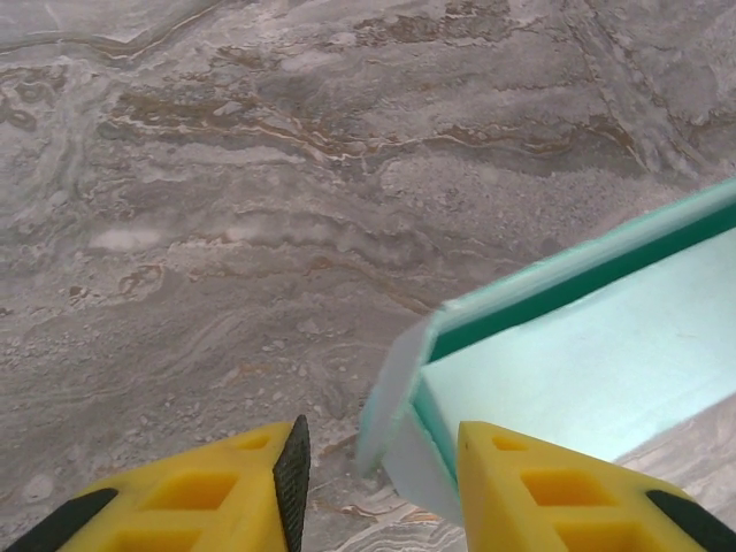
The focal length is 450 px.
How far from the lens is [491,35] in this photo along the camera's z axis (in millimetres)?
312

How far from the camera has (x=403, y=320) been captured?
0.223 m

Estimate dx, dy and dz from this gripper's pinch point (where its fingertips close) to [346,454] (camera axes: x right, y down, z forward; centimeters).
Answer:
(-1.3, 4.3, 10.3)

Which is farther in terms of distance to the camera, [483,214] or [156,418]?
[483,214]

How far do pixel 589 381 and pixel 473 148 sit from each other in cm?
18.8

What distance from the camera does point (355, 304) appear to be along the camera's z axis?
22.4cm

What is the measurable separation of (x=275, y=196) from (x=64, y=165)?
0.374ft

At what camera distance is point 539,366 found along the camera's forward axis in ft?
0.370

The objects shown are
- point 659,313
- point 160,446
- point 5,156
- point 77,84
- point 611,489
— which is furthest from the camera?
point 77,84

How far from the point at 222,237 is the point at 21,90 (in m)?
0.154

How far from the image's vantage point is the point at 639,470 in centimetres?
20.5

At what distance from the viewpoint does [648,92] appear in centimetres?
30.4

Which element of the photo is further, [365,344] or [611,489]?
[365,344]

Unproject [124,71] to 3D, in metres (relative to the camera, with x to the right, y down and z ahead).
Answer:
(-0.150, -0.124, 0.269)

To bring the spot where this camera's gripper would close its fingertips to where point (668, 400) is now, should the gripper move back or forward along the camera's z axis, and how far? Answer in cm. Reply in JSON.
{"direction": "forward", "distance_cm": 2.2}

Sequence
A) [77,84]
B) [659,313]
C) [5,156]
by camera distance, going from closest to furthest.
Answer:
[659,313] < [5,156] < [77,84]

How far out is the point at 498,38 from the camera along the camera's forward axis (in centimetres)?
31.2

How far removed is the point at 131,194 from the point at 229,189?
51mm

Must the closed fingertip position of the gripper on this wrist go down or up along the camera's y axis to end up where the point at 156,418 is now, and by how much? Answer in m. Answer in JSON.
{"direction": "down", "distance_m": 0.026}

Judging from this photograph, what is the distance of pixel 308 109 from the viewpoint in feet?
0.888

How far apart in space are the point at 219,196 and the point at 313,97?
0.287ft

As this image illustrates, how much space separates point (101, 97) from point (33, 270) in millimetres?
111

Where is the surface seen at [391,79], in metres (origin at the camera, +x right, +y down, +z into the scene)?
(0.011, -0.125, 0.287)

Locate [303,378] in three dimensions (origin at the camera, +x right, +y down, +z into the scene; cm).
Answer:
(-3.2, 4.7, 20.7)

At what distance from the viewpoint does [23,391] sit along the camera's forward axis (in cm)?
19.4

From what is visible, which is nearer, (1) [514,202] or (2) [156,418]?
(2) [156,418]

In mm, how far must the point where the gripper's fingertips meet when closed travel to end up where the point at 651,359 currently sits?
76
